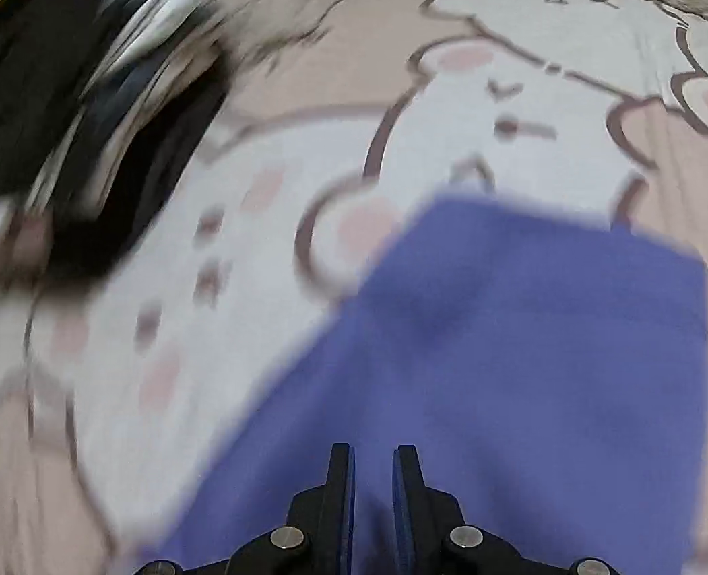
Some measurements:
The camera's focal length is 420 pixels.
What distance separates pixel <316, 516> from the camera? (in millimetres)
78 mm.
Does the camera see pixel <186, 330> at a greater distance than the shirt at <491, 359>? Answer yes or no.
Yes.
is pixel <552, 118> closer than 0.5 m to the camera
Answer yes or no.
Yes.
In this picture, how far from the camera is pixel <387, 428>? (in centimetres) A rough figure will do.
16 cm.
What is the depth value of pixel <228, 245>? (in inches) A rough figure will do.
11 in.
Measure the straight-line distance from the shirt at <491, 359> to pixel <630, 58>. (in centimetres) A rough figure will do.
31 cm.
